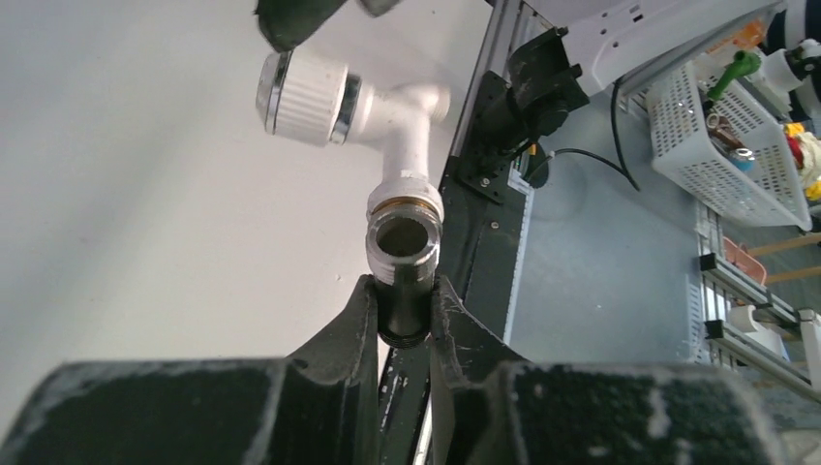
(1) What's the span of the metal fitting seen at <403, 239> along its longest direction? Give it in metres. Just the number.
Solution: 0.047
(2) Does the metal fitting seen at <403, 239> stretch wider than 0.007 meters?
Solution: Yes
(3) Camera-wise, the metal fitting seen at <403, 239> or the white perforated basket seen at <756, 198>, which is closer?
Solution: metal fitting
